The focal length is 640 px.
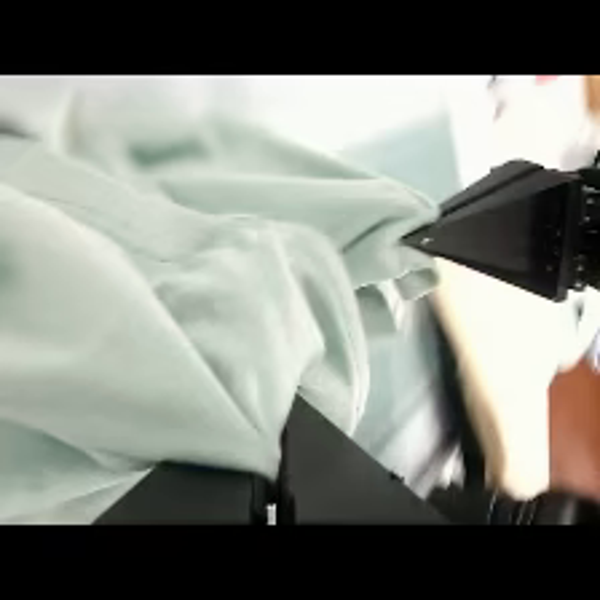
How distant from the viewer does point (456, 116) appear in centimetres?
81.0

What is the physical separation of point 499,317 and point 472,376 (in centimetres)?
8.2

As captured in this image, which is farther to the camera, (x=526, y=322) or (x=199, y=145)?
(x=526, y=322)

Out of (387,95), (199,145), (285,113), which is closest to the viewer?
(199,145)

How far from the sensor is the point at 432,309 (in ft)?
2.459

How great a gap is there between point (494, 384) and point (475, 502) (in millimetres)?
132

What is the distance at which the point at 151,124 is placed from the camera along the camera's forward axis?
0.427m

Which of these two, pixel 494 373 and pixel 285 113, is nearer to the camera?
pixel 285 113

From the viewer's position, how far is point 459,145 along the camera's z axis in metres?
0.814

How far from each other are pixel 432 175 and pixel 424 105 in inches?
3.14

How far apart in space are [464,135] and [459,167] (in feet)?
0.163

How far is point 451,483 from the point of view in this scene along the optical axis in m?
0.727

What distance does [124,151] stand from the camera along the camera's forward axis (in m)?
0.407

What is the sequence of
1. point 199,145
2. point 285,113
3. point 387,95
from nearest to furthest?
point 199,145
point 285,113
point 387,95

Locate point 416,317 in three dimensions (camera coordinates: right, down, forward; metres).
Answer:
(0.153, 0.008, 0.720)

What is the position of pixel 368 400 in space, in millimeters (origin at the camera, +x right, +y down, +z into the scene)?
(87, 89, 632)

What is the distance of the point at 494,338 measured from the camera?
0.738 metres

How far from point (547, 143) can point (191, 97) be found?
2.574 ft

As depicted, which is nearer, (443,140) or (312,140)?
(312,140)

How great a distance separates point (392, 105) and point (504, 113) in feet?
1.117

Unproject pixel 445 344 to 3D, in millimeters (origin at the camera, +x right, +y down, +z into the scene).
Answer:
(198, 40, 766)

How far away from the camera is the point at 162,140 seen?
1.407ft

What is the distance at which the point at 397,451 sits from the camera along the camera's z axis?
2.181ft
